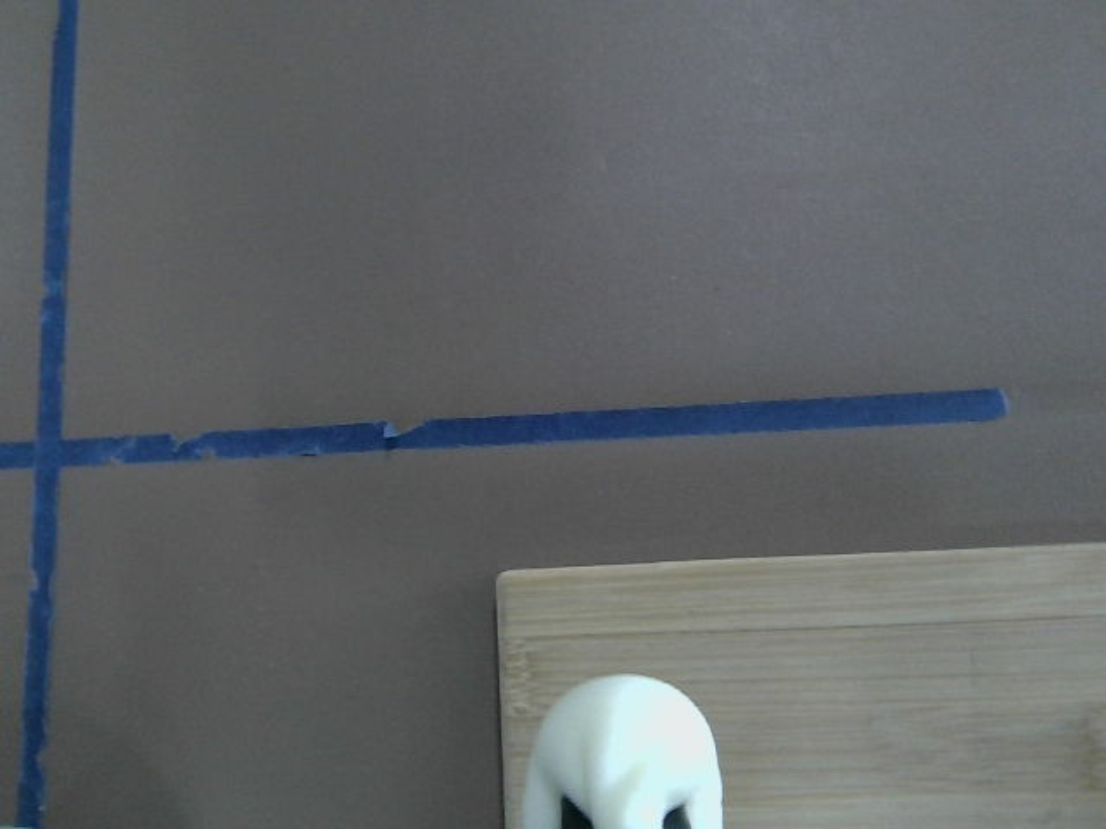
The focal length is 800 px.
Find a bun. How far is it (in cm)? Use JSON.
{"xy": [622, 741], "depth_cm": 14.1}
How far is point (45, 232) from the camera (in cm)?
30.1
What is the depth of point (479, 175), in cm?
28.3
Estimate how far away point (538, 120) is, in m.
0.283
